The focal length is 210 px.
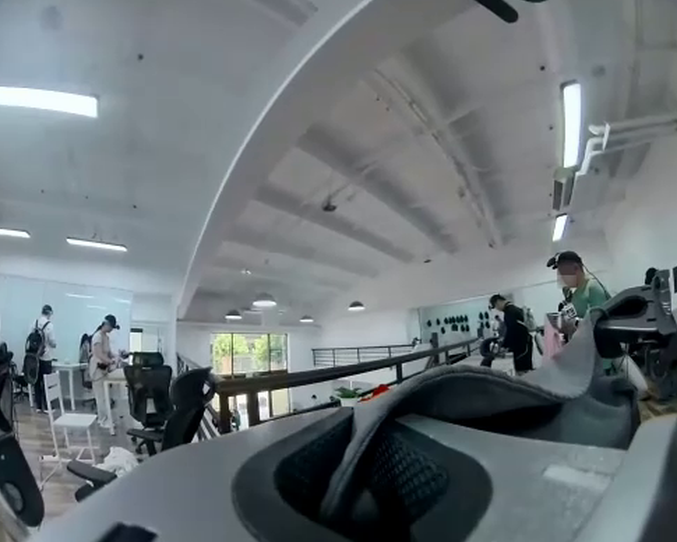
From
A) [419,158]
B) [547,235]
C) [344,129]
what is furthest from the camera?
[547,235]

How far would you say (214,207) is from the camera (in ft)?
4.714

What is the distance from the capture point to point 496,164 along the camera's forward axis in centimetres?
248.7

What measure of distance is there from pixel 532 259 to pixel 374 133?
15.844ft

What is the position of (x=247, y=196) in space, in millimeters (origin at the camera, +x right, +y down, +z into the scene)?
(-615, -515, 1372)

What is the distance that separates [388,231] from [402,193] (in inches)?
58.29

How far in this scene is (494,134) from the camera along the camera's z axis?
2.040 metres

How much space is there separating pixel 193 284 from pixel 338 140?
2.954 meters

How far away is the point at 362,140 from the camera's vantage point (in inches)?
98.88

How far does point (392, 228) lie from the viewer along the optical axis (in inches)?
189.58

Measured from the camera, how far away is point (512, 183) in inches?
109.05

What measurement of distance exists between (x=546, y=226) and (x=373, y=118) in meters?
4.848

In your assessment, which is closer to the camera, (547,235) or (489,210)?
(489,210)

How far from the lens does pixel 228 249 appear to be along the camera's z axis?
4.738 m

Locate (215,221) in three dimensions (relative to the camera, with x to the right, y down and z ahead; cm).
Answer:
(-98.8, -41.6, 159.3)

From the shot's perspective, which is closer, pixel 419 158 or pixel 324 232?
pixel 419 158

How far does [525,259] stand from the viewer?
417.3cm

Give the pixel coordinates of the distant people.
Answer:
(99, 347)
